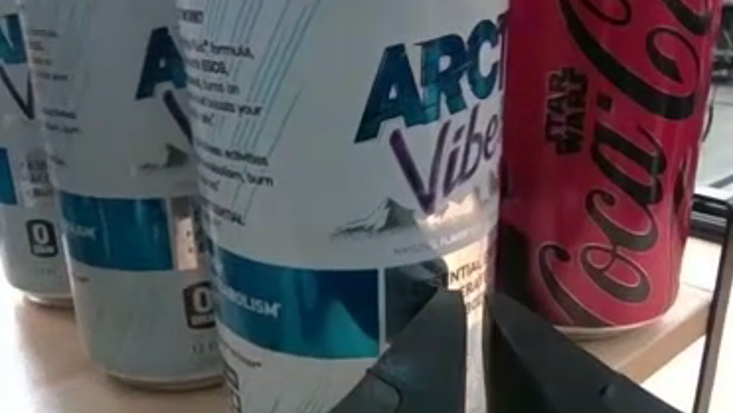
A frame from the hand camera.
By my estimate, the red cola can at (607, 83) is 6 inches from the camera.
The vector from the red cola can at (607, 83) to pixel (376, 299) has a length of 3 inches.
From the camera's viewpoint, the closer of pixel (376, 299) and pixel (141, 311) is pixel (376, 299).
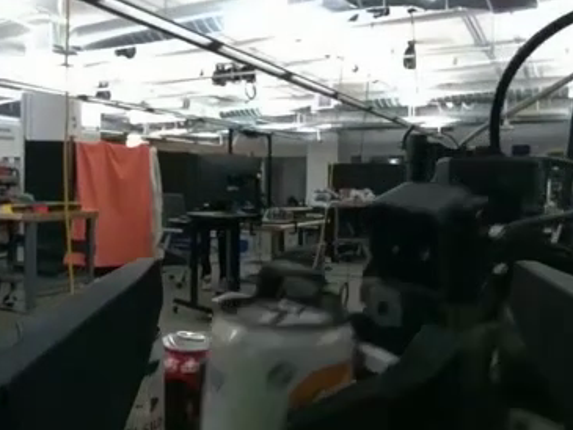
By my estimate, pixel (94, 90) is 210 inches from the camera.
The vector from the held can at (273, 378) to pixel (151, 113) has a length of 218 inches.
From the camera's viewpoint, the closer of pixel (451, 5) and the held can at (273, 378) is the held can at (273, 378).
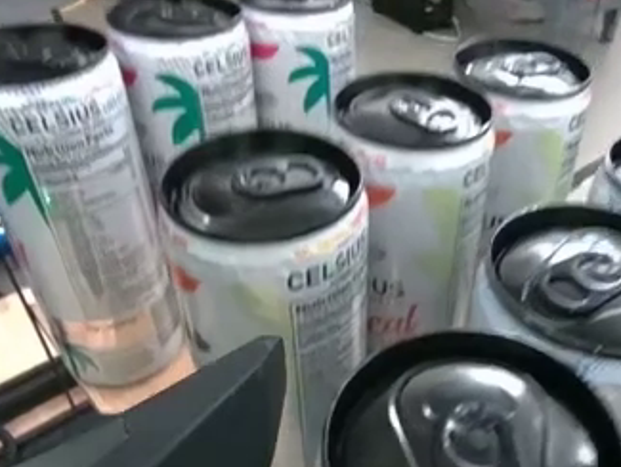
By my estimate, pixel (600, 412) is 4 inches from the camera.
The vector from pixel (600, 412) to pixel (134, 67) has a length of 9 inches.
From the camera's viewpoint, the closer of pixel (449, 412) and pixel (142, 56) is pixel (449, 412).
